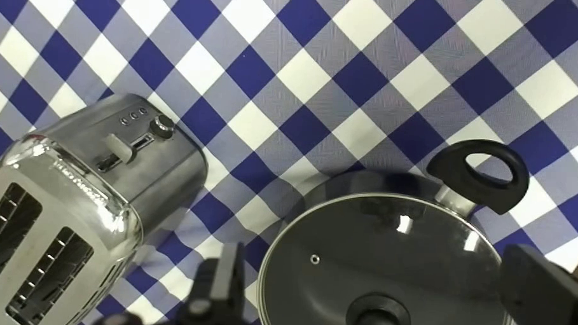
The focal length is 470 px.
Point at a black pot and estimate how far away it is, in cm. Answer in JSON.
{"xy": [379, 271], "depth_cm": 45.0}
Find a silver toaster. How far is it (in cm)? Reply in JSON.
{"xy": [88, 192], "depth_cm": 40.5}
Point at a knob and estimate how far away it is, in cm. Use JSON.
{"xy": [161, 126], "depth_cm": 51.8}
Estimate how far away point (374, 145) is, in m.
0.511
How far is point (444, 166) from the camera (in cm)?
39.7
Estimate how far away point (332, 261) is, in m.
0.460
